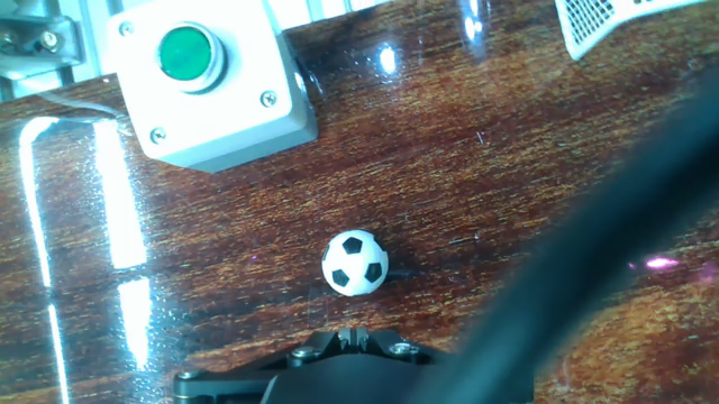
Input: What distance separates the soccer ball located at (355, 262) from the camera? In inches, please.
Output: Close to 10.2 in.
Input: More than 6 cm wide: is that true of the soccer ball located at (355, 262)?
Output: No
